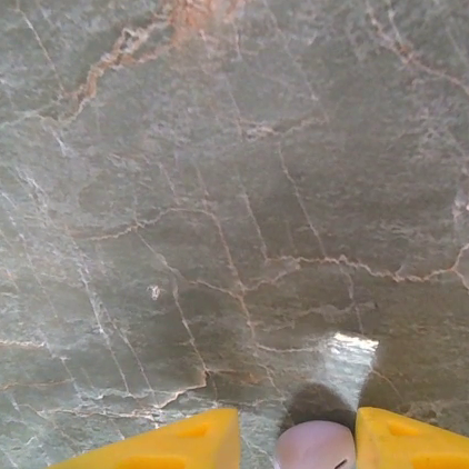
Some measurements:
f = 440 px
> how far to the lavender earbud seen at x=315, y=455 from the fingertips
0.8 centimeters.
